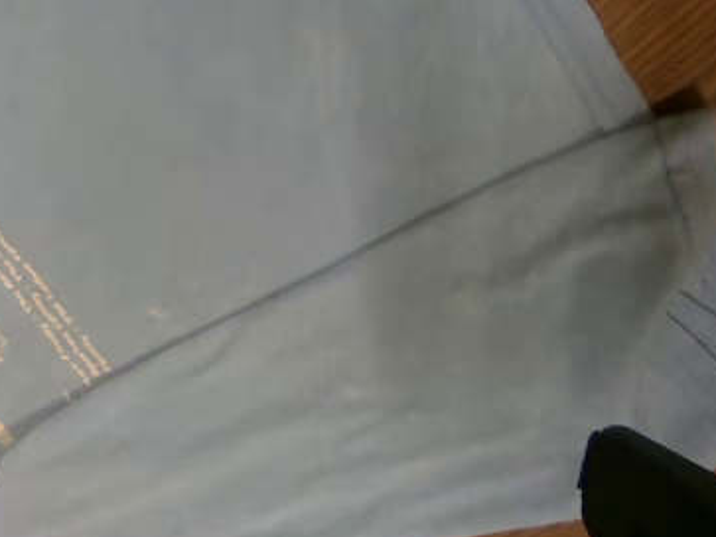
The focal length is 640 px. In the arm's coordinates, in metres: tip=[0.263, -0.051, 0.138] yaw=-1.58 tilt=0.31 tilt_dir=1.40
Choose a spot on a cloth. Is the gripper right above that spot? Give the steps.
Cloth: pixel (180, 180)
Where the gripper would land: (412, 176)
Offset right in the picture ≈ -0.092 m
Offset up in the picture ≈ -0.011 m
Picture right, in the arm's axes = (cos(yaw), sin(yaw)) = (cos(-1.58), sin(-1.58)) = (-0.009, -1.000)
Picture up, in the arm's axes = (-sin(yaw), cos(yaw)) = (1.000, -0.009)
Move = offset right × picture right + offset up × picture up = -0.092 × (-0.009, -1.000) + (-0.011) × (1.000, -0.009) = (-0.010, 0.092) m
Goal = tip + move = (0.263, -0.051) + (-0.010, 0.092) = (0.253, 0.041) m
Length of the move = √((-0.010)² + 0.092²) = 0.093 m
Lined up (within 0.02 m)? 0.093 ≥ 0.02, so no
